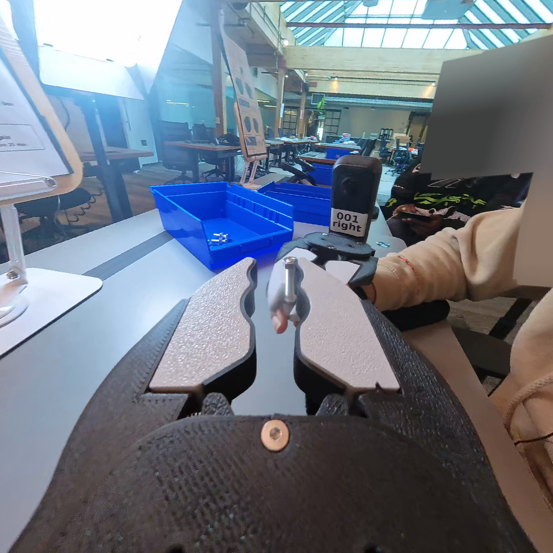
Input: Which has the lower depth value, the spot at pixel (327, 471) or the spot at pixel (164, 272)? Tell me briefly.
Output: Looks like the spot at pixel (327, 471).
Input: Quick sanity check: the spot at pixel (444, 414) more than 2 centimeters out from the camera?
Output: yes
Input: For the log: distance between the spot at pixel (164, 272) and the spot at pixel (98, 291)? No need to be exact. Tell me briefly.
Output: 10 centimeters
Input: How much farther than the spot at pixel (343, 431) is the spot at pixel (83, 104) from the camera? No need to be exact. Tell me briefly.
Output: About 48 centimeters further away.
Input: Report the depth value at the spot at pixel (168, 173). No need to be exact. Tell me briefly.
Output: Close to 477 centimeters.
